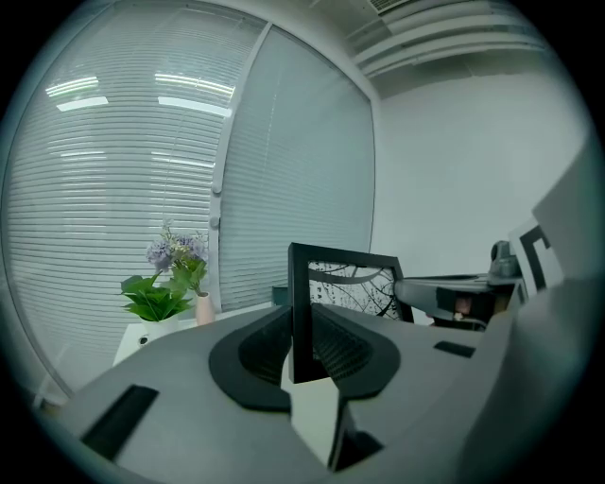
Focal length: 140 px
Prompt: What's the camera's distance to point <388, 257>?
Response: 16.9 cm

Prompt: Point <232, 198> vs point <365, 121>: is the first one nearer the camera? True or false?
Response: True

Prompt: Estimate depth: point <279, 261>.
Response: 59.5 cm

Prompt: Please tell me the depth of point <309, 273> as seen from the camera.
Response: 13.4 cm

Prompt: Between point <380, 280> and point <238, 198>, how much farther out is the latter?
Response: 30.7 cm

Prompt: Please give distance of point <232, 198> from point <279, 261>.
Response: 30.9 cm

